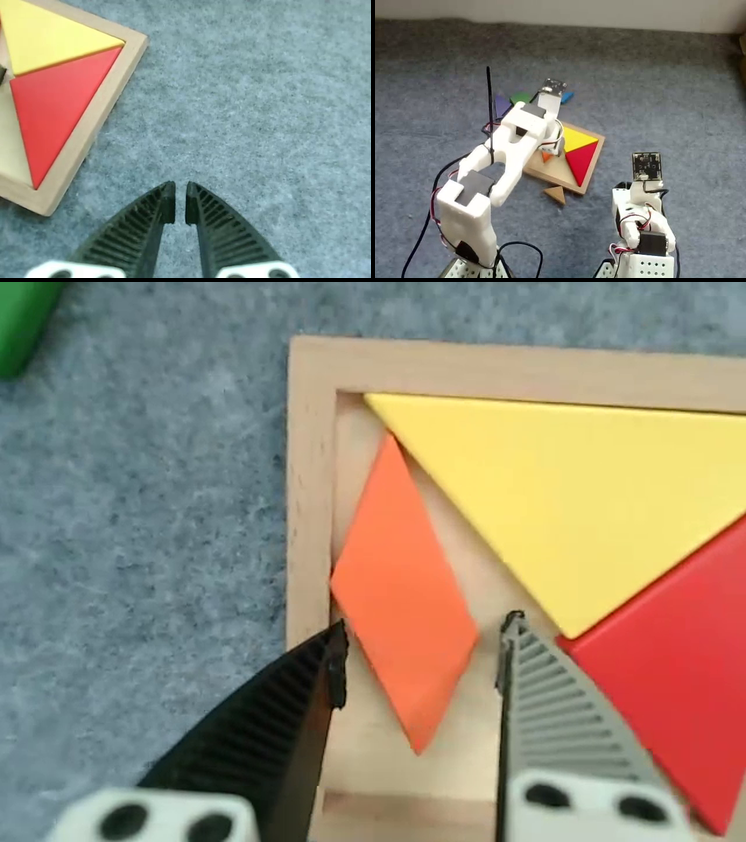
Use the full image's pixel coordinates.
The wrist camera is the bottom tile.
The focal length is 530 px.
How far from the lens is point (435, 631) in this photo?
4.74 inches

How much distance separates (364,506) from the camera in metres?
0.11

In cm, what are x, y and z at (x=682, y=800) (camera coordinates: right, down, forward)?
(7.8, 6.0, 13.3)

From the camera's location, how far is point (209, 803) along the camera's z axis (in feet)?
0.24

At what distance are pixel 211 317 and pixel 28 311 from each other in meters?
0.03

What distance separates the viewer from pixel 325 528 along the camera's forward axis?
0.11m

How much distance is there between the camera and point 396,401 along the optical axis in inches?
4.05

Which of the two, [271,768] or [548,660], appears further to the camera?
[548,660]

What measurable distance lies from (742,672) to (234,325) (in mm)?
133

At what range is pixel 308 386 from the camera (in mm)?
103

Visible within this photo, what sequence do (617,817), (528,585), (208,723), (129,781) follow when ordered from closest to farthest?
(617,817) < (208,723) < (528,585) < (129,781)

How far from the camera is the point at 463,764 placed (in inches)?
5.34

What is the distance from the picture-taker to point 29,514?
4.70 inches

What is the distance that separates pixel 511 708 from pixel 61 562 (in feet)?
0.34

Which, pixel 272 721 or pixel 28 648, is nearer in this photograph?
pixel 272 721

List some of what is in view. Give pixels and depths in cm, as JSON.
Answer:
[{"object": "orange parallelogram", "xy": [401, 587], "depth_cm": 11.7}, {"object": "yellow triangle", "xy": [582, 504], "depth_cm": 10.7}, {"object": "tray", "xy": [308, 492], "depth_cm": 11.1}]

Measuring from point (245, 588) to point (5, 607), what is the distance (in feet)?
0.19

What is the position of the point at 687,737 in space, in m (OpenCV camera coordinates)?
(0.073, 0.041, 0.123)
